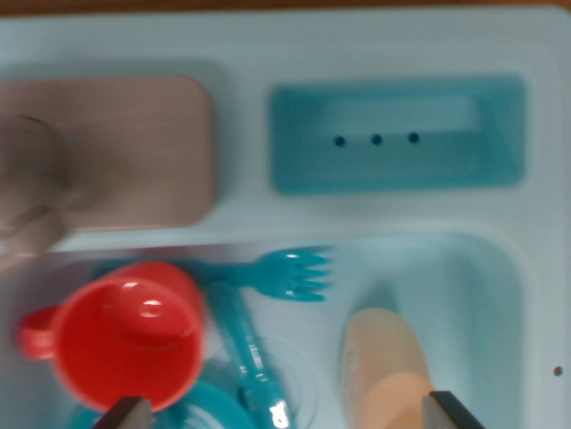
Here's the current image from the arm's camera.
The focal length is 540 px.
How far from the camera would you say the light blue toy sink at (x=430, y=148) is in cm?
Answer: I'd estimate 23.1 cm.
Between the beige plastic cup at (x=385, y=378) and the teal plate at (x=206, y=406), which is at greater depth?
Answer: The teal plate sits farther back.
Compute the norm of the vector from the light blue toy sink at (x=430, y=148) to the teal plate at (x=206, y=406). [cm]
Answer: That's roughly 15.2 cm.
